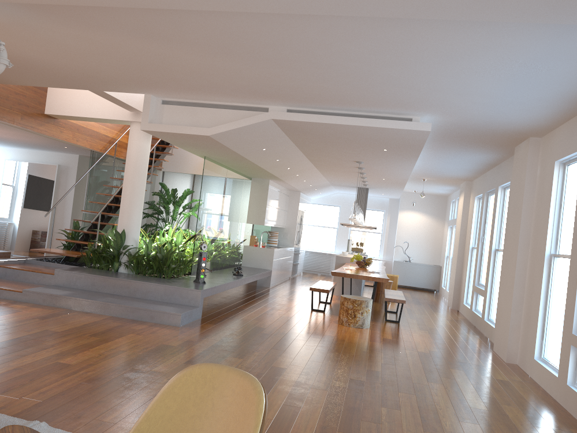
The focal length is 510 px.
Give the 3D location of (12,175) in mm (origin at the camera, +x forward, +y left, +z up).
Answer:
(11321, 6111, 914)

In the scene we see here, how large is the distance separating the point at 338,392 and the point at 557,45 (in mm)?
3023

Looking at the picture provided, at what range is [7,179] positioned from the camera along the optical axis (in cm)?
1133

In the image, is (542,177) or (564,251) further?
(542,177)

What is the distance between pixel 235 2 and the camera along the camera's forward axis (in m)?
3.14

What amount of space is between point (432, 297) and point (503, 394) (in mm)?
8230

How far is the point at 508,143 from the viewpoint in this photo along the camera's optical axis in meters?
6.63

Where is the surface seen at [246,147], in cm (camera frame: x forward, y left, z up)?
(709, 58, 96)

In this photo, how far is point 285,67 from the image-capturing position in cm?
456

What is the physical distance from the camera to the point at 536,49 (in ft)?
11.6

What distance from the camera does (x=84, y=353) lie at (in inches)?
175

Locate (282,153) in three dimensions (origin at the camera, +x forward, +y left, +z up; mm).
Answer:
(8042, 91, 984)

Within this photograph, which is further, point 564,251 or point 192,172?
point 192,172

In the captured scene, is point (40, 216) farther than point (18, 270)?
Yes

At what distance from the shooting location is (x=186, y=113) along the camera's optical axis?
20.6 ft

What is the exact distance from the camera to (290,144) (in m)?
7.52

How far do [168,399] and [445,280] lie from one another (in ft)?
41.6

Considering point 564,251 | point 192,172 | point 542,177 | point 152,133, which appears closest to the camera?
point 564,251

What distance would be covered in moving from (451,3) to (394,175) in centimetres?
712

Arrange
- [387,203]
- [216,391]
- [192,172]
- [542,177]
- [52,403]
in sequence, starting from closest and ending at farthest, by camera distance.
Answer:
1. [216,391]
2. [52,403]
3. [542,177]
4. [192,172]
5. [387,203]

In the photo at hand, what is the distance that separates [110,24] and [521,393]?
4.84 meters

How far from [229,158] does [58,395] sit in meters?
5.12

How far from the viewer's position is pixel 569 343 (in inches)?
179
